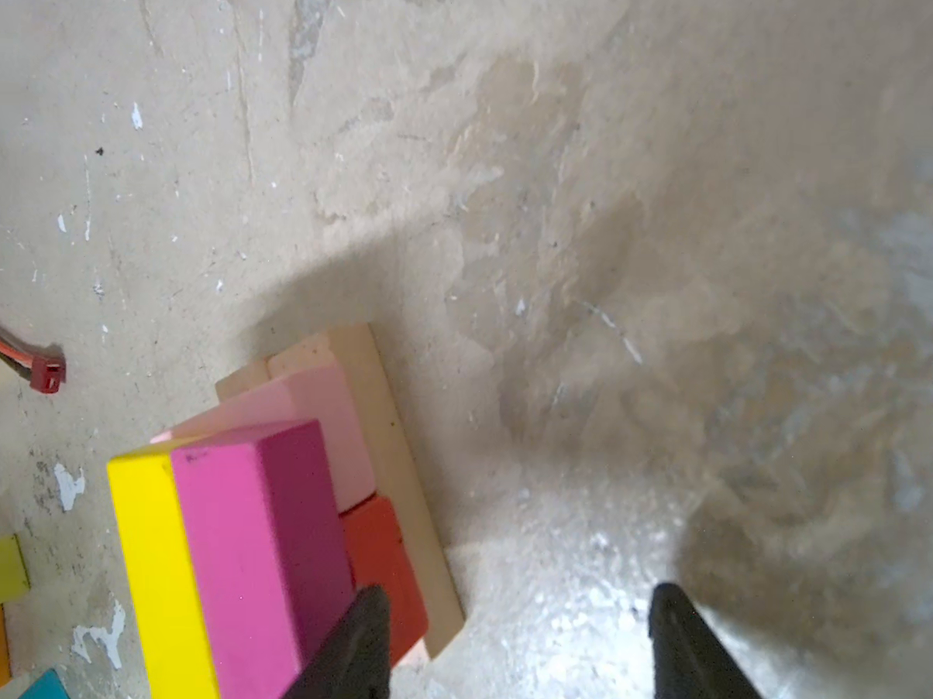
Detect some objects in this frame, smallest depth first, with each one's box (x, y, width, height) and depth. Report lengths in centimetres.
- orange block: [340, 495, 89, 169], 11.2 cm
- pink block: [152, 365, 222, 147], 11.4 cm
- wooden block: [217, 324, 247, 333], 12.8 cm

